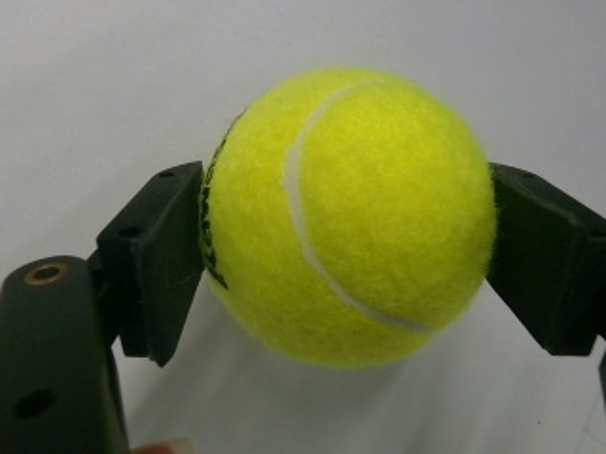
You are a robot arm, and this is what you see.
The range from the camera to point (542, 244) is 8.3cm.
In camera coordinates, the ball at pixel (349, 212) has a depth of 7.7cm.
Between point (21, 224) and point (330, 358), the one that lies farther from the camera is point (21, 224).
